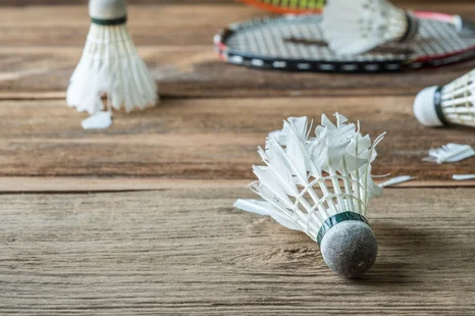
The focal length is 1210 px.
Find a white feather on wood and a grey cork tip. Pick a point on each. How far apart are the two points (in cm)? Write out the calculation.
White feather on wood: pixel (450, 153), depth ~ 74.6 cm
Grey cork tip: pixel (350, 248), depth ~ 60.4 cm
Difference in the image plane ~ 7.9 cm
Depth difference = 74.6 - 60.4 = 14.2 cm
Straight-line distance = sqrt(difference in the image plane**2 + depth difference**2) = sqrt(7.9**2 + 14.2**2) = 16.2 cm
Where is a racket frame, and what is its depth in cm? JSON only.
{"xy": [340, 65], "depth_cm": 89.3}
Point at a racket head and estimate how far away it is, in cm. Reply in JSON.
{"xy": [318, 57], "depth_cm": 93.1}
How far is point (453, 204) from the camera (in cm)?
68.5
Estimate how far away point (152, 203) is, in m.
0.69
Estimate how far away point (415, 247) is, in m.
0.64
